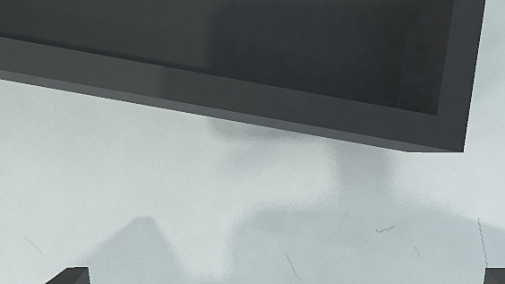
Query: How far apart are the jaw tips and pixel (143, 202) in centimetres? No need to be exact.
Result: 5 centimeters
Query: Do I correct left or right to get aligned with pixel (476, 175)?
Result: right
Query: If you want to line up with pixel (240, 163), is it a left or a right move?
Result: left
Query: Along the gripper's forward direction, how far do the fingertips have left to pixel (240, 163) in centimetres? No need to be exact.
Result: 4 centimeters
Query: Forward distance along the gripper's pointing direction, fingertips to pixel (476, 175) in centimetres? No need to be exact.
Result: 4 centimeters
